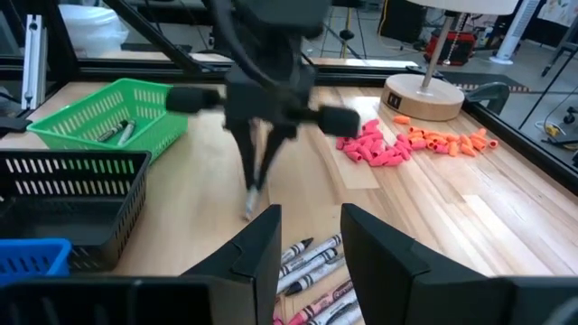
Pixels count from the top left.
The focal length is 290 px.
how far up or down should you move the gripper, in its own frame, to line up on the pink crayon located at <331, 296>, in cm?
12.3 down

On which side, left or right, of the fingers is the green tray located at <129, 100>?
left

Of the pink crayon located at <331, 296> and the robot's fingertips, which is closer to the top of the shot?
the robot's fingertips

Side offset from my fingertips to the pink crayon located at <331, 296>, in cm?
2.5 right

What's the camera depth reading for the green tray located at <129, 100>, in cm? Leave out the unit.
42.7

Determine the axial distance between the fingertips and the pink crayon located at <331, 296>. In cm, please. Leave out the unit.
8.3

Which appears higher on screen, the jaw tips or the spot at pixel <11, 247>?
the jaw tips

